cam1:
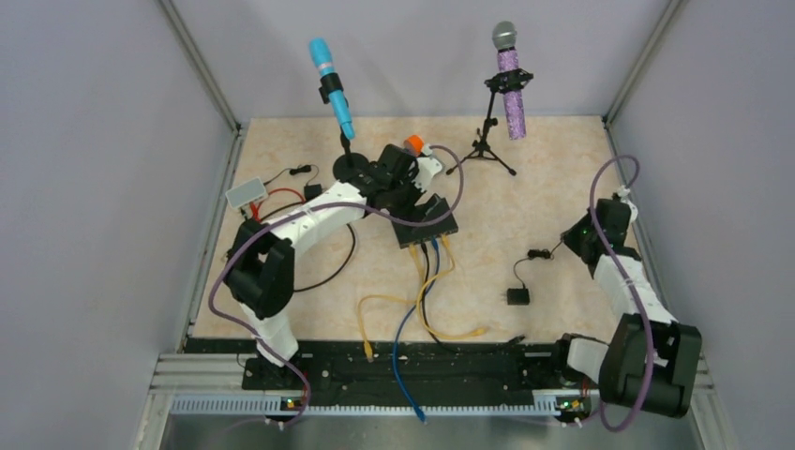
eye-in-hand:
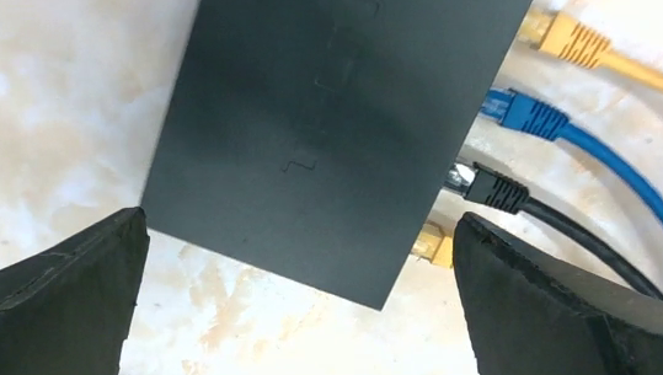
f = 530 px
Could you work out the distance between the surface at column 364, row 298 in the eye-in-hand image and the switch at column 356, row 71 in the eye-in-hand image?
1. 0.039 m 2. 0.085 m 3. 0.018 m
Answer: 2
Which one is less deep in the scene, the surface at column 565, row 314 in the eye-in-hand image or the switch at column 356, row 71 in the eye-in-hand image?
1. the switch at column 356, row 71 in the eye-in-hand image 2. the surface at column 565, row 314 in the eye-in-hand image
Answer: 2
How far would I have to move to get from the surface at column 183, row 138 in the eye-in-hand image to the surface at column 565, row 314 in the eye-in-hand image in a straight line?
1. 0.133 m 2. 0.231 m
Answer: 1
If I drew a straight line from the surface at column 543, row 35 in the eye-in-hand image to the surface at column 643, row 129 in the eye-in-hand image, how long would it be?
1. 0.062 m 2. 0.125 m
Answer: 1
